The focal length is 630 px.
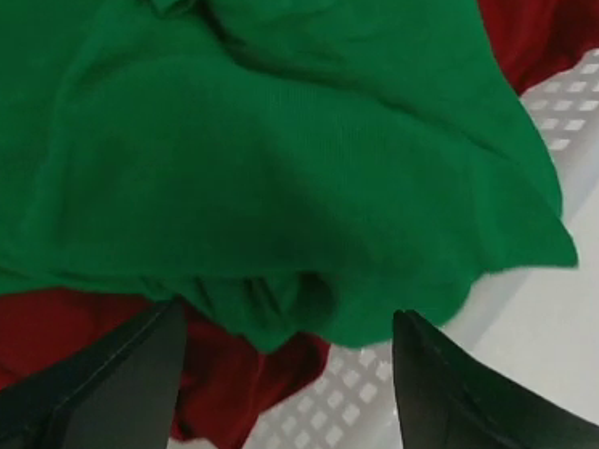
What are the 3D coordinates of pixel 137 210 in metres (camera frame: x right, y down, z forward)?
(-0.047, -0.004, 0.183)

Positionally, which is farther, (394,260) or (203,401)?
(203,401)

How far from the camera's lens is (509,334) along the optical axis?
35.2 centimetres

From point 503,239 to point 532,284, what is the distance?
0.598ft

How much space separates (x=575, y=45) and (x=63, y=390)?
0.237m

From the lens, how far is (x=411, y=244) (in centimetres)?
18.0

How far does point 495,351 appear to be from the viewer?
350mm

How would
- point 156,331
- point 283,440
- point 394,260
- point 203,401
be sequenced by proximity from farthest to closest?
1. point 283,440
2. point 203,401
3. point 394,260
4. point 156,331

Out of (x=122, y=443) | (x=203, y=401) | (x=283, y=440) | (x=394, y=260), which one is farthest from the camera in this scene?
(x=283, y=440)

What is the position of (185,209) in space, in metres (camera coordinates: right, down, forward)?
(-0.033, -0.004, 0.182)

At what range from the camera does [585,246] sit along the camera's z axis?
36.2cm

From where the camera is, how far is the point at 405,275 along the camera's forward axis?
18.2cm

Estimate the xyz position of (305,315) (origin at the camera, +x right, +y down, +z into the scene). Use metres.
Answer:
(0.002, 0.029, 0.201)

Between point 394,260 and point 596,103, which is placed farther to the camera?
point 596,103

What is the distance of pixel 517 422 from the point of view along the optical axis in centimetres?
7.9

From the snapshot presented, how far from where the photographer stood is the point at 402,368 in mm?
132

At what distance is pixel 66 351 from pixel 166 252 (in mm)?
56

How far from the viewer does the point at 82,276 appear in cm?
19.0

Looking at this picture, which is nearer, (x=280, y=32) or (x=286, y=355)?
(x=280, y=32)

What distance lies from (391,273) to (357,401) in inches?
2.87

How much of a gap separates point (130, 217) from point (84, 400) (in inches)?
3.95

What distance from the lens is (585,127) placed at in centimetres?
24.3

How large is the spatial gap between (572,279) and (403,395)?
0.268m
